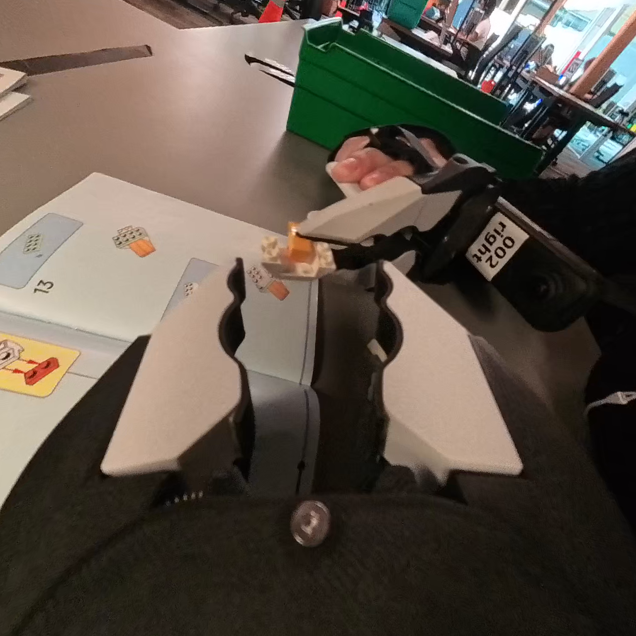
Distance from point [482, 251] to point [253, 227], in millimetres? 170 mm.
Give an estimate of the distance between point [115, 200] and point [35, 354]. I need it in millimetres. 128 mm.
Give me the depth of point [253, 227]. I need it in millimetres. 252 mm.
Is point [247, 147] less than 170 mm away from where the picture was taken? Answer yes or no. No.
